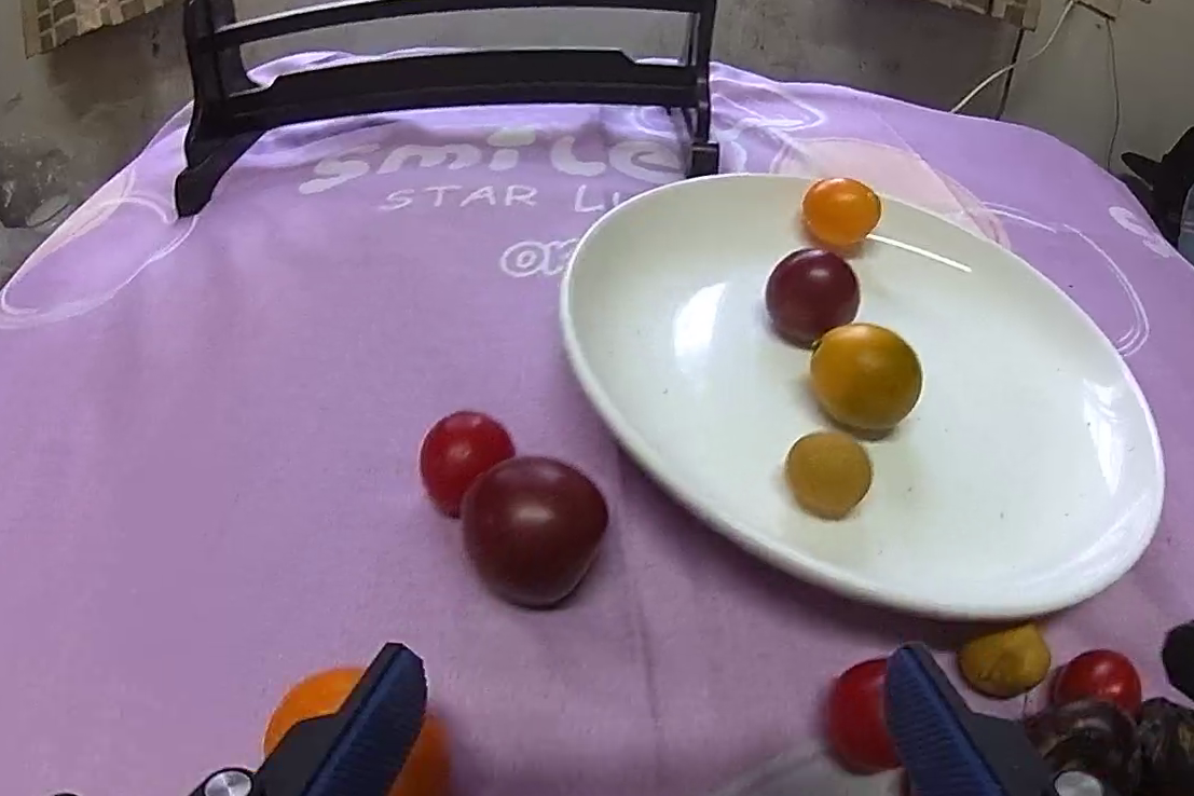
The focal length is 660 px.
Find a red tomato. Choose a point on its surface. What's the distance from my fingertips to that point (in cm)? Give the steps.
Where the fingertips would meet: pixel (651, 653), depth ≈ 13.1 cm
Red tomato: pixel (462, 461), depth ≈ 19.6 cm
Forward = object depth - fingertip depth = 19.6 - 13.1 = 6.5 cm
Right of the fingertips ≈ -5.7 cm
Down from the fingertips ≈ -4.1 cm
Total distance = √(forward² + right² + down²) = √(6.5² + (-5.7)² + (-4.1)²) = 9.6 cm
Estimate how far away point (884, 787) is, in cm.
16.2
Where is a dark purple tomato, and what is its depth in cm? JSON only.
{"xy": [533, 527], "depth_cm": 17.2}
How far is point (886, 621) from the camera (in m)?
0.195
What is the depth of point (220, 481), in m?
0.202
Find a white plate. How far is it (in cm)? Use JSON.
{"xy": [985, 524], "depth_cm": 21.7}
